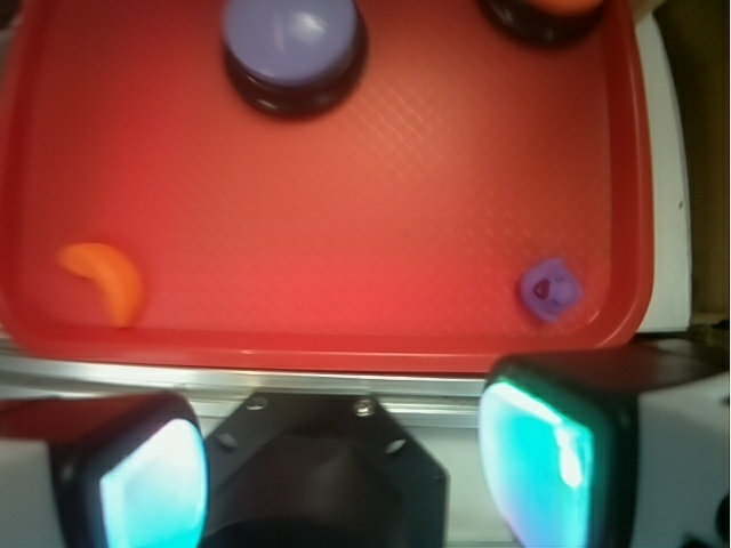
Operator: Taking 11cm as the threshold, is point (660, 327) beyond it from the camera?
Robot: yes
